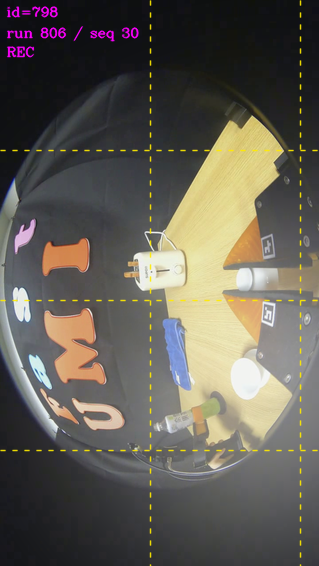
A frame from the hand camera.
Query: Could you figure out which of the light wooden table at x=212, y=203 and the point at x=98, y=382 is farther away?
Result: point at x=98, y=382
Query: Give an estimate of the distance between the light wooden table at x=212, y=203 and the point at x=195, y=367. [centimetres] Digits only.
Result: 50.5
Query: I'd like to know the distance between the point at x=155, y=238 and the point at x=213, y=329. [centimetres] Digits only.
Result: 53.5
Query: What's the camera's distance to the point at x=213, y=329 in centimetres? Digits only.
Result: 32.3
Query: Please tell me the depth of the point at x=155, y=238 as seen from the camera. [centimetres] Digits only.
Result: 68.9
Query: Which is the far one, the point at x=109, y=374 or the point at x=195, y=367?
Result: point at x=109, y=374
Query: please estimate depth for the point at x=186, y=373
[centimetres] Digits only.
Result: 49.6
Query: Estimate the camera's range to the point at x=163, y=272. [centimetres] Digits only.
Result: 42.0
